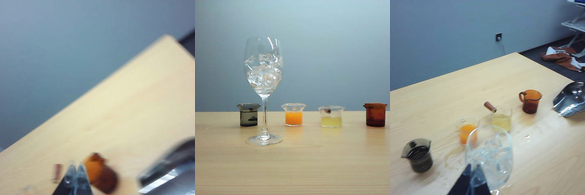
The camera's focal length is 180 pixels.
**Question:** Checking: how far is the scoop at (183,171) from my camera right now, in meters? Return JSON.
**Answer:** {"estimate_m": 0.3}

**Question:** Say the depth of the spot at pixel (70,155). Report lengths in meters. Return JSON.
**Answer:** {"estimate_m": 0.5}

**Question:** I want to know how far the spot at pixel (72,7) is from the camera. Report lengths in meters. Return JSON.
**Answer:** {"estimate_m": 1.5}

**Question:** Find the real distance, not the image one, between the spot at pixel (8,132) and the scoop at (183,171). Report lengths in meters. Return JSON.
**Answer:** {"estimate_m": 2.4}

